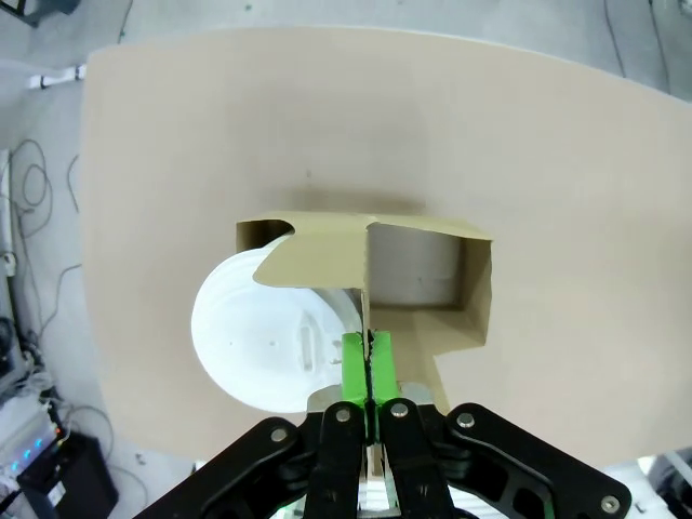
What's the range from the camera to the point at 603,426? 0.486 m
does the point at 666,148 exceed 0.2 m in distance from the camera
Yes or no? yes
the camera and the point at 575,399 more than 0.93 m apart? Yes or no? no
